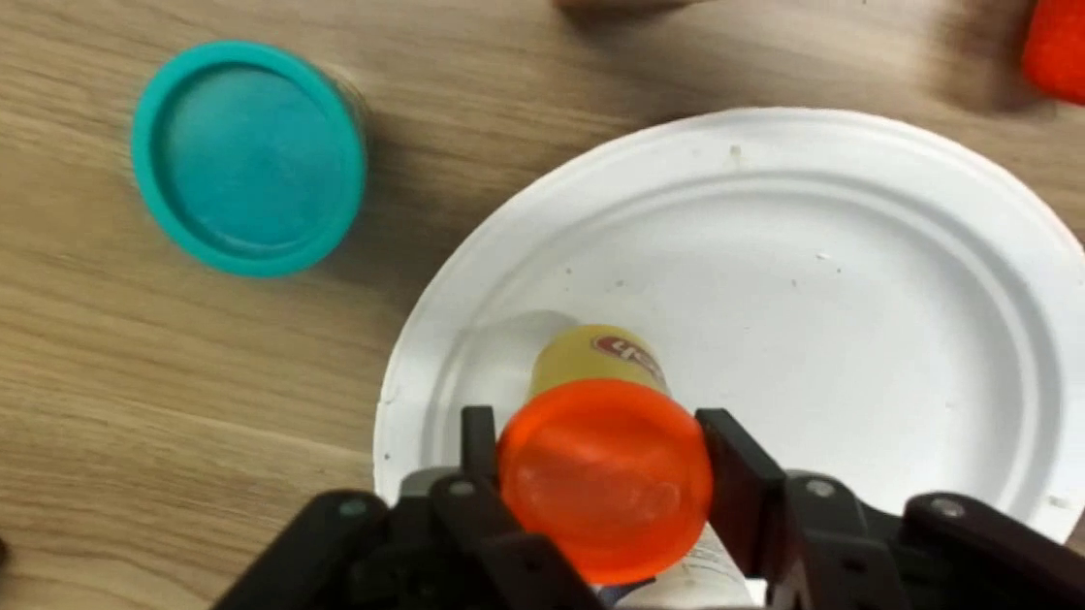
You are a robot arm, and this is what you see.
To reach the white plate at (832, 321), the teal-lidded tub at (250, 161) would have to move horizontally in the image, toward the right.
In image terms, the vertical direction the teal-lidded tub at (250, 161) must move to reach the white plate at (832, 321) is down.
